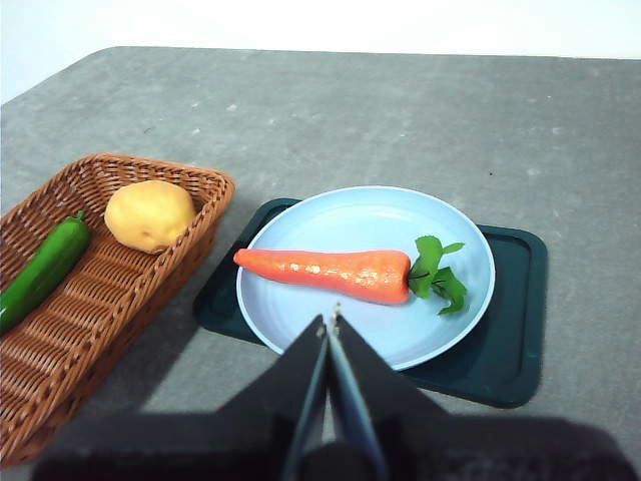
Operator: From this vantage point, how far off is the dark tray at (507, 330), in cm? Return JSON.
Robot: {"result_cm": 32.9}
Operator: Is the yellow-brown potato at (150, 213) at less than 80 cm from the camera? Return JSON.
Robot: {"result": true}
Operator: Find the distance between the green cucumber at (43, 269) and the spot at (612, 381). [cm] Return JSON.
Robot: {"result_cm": 45.1}
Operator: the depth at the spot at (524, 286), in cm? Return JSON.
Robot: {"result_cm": 35.5}
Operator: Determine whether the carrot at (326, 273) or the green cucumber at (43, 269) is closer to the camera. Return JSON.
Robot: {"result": "carrot"}
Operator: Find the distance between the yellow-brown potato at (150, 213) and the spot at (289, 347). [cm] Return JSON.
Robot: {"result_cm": 31.8}
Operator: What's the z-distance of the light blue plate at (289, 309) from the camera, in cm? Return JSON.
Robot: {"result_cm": 36.4}
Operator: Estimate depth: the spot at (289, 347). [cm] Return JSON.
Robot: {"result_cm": 10.6}
